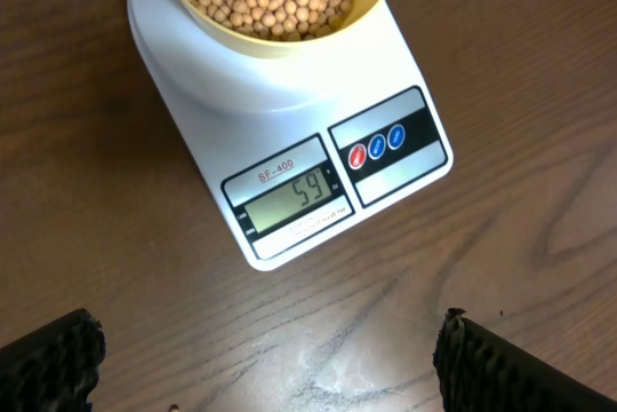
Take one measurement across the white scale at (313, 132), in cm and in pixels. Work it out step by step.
Actual span ≈ 15.0 cm
Edges: (186, 142), (400, 32)
Span in pixels = √((400 − 186)² + (142 − 32)²) = 241 px
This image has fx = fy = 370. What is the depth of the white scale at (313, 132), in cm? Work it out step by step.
Depth = focal length × actual span ÷ span in pixels = 370 × 15.0 ÷ 241 = 23.0 cm
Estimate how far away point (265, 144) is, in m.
0.220
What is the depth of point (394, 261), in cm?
25.2
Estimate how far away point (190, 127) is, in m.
0.214
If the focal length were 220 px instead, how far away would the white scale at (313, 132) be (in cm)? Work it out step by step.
Depth = focal length × actual span ÷ span in pixels = 220 × 15.0 ÷ 241 = 13.7 cm
